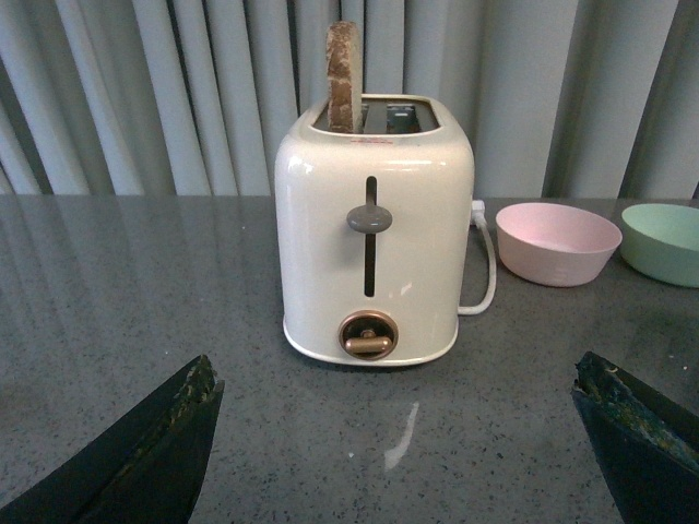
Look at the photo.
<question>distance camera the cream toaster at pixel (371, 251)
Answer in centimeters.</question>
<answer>25.6</answer>
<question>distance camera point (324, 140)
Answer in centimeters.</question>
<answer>25.4</answer>
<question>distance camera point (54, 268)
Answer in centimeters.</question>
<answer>44.9</answer>
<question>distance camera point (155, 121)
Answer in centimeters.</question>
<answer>60.0</answer>
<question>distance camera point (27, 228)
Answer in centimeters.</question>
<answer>53.1</answer>
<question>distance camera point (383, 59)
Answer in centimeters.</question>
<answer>52.7</answer>
